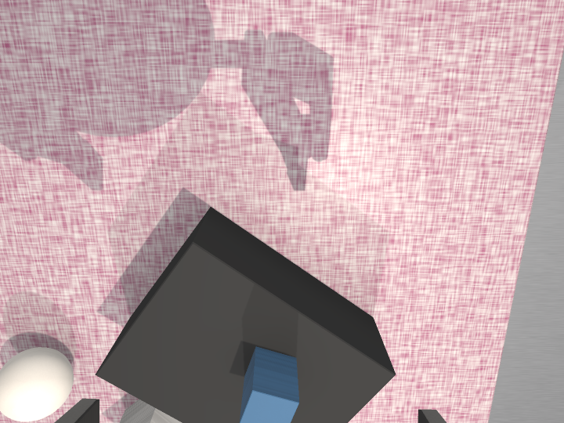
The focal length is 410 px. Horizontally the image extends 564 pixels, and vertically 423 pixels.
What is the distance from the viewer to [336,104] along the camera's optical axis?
0.299 meters

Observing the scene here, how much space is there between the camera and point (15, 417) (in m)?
0.316

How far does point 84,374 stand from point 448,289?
331 millimetres

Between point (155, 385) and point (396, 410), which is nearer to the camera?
point (155, 385)

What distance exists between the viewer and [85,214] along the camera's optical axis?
1.062 feet

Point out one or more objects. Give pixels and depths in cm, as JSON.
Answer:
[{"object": "ball", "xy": [34, 384], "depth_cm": 31.6}, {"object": "block", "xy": [269, 388], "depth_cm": 24.4}, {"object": "box", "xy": [236, 316], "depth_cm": 27.0}]

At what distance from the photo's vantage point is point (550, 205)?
1.012m

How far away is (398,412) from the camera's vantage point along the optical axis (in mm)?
389

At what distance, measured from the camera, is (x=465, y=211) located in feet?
1.071

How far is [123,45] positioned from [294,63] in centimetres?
11.9

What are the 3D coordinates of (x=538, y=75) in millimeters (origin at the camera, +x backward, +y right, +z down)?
(-295, 184, -98)

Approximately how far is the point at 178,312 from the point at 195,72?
16.6 centimetres

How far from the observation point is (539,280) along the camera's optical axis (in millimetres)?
1077

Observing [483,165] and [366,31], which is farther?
[483,165]

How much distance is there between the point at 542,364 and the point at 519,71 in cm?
116.6

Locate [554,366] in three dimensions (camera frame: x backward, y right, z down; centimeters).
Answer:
(-116.3, 77.4, 43.8)

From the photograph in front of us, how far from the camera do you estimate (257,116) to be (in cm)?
30.1

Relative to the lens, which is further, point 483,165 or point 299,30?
point 483,165
